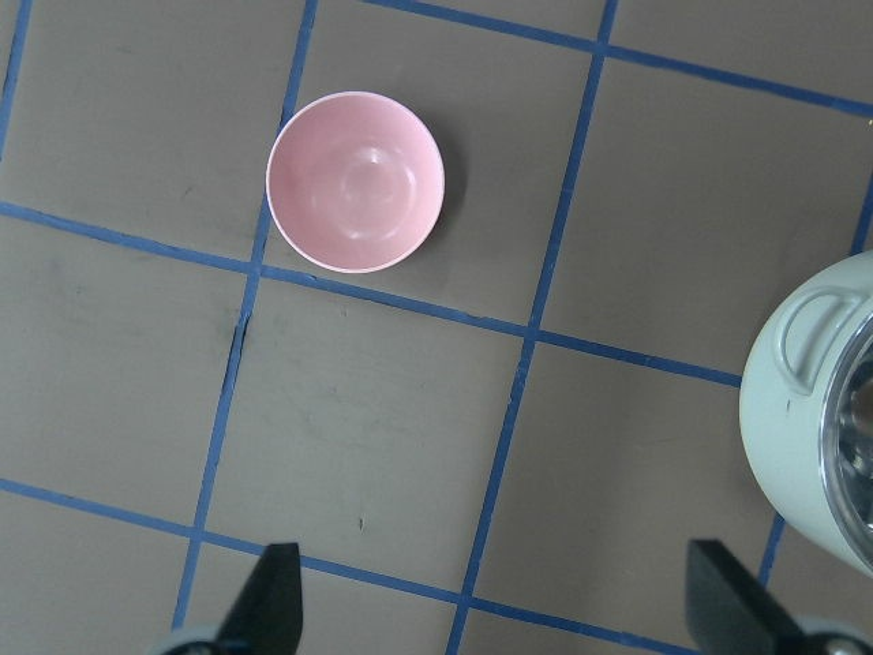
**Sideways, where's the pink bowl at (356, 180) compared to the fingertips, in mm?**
82 millimeters to the left.

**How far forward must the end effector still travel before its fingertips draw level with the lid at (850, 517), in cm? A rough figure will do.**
23 centimeters.

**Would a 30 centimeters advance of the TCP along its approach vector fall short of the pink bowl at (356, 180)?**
Yes.

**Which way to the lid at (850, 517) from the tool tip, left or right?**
Right.

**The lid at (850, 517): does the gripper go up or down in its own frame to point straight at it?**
Down.

